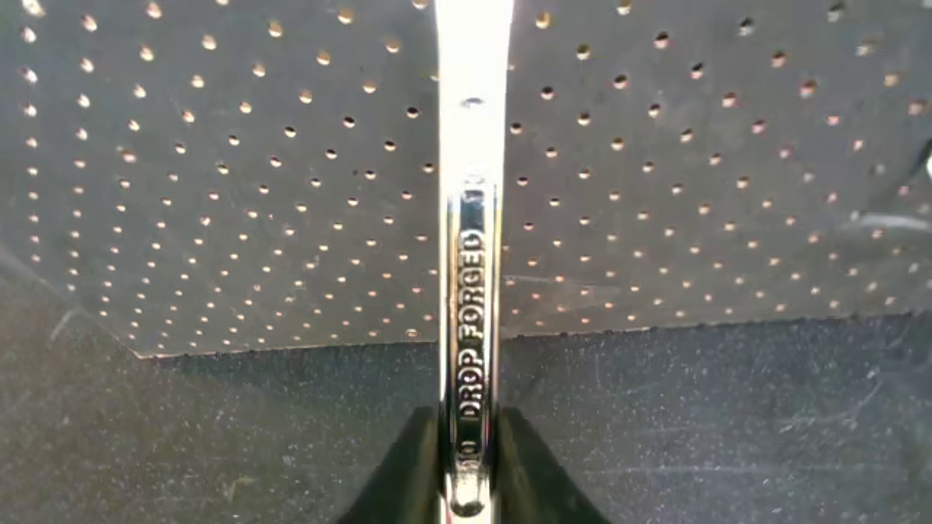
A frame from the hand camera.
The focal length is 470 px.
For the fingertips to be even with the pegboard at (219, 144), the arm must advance 12.1cm.
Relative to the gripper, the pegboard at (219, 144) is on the left.
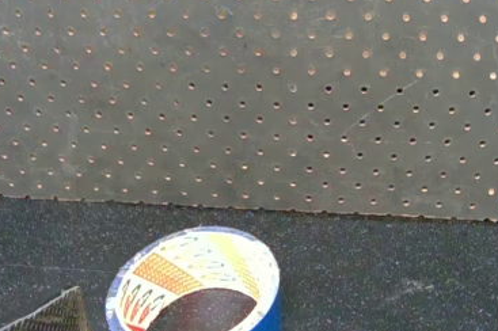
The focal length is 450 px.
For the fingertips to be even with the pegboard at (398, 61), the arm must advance 23.3cm.
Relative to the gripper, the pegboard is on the right.
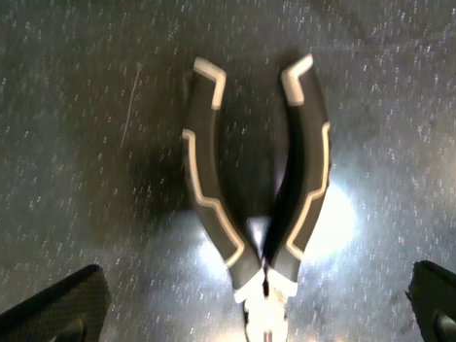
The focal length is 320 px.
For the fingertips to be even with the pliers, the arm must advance 2.8cm.
